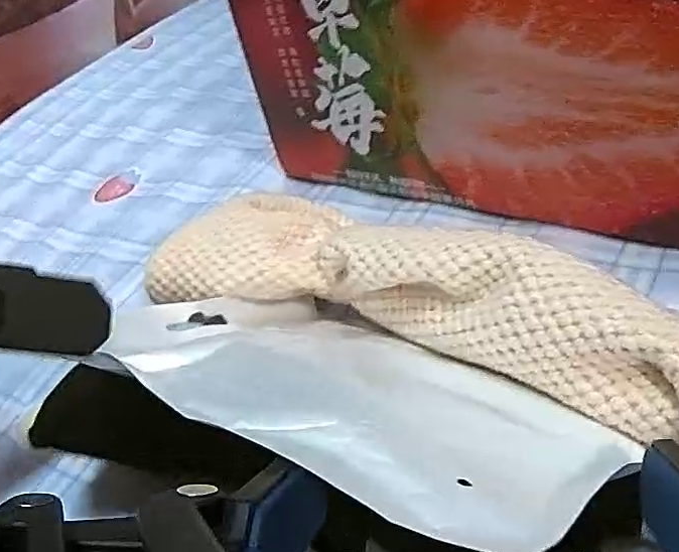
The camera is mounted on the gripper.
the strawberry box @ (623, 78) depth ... 22.3 cm.
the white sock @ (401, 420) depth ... 15.8 cm.
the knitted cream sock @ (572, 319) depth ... 17.7 cm.
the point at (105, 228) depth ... 38.7 cm.
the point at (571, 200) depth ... 26.9 cm.
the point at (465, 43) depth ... 25.5 cm.
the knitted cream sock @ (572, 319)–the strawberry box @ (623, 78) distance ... 9.4 cm.
